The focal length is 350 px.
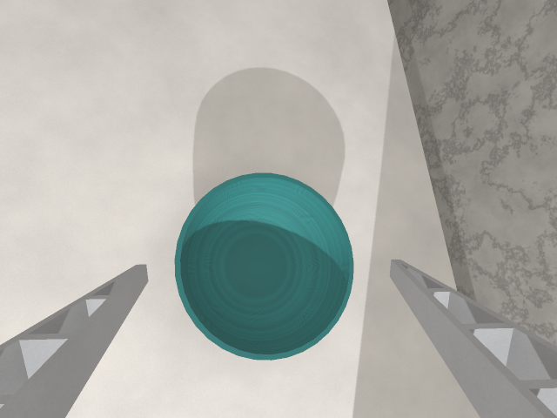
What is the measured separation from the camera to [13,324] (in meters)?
0.196

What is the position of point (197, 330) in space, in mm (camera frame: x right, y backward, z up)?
(-51, -224, -77)

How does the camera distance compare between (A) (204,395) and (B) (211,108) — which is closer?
(A) (204,395)

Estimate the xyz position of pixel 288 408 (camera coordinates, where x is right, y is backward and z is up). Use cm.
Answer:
(0.7, -23.0, -13.0)

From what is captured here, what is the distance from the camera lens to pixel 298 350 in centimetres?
20.0

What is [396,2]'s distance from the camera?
831 mm

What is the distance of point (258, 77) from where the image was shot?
27.9 centimetres

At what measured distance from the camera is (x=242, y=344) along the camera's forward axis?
20.2cm

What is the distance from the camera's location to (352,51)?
0.313m

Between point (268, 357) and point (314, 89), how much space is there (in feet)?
0.686

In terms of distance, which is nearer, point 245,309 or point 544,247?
point 245,309

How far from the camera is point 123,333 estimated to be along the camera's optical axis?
0.211m

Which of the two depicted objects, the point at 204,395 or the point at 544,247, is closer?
the point at 204,395

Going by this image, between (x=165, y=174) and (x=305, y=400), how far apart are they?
0.178 meters

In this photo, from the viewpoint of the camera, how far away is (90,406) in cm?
19.9

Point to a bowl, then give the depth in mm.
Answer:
(264, 266), 242 mm

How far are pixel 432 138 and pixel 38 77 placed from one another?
0.723 metres

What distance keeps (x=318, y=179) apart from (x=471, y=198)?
529 millimetres
